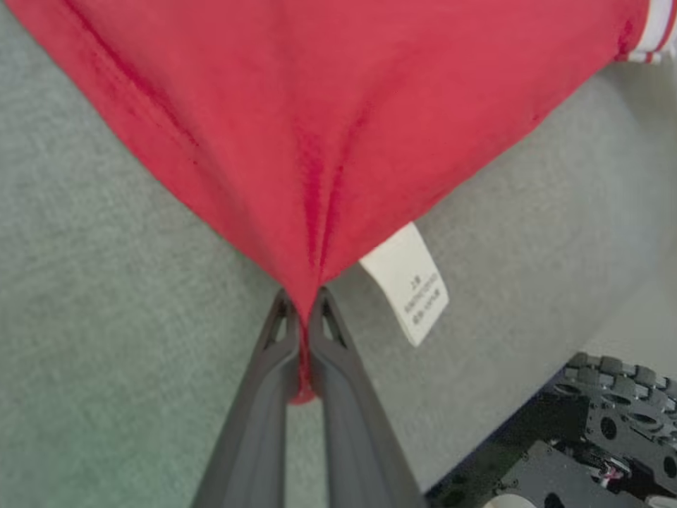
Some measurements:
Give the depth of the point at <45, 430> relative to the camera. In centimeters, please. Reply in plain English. The point at <45, 430> sits 7.2 cm from the camera.
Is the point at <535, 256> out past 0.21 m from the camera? no
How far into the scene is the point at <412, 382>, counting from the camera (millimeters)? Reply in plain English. From the lens, the point at <412, 382> is about 119 mm away.
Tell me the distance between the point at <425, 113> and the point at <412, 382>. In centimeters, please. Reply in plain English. The Euclidean distance from the point at <425, 113> to the point at <412, 382> measures 9.5 cm.
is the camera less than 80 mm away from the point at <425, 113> no
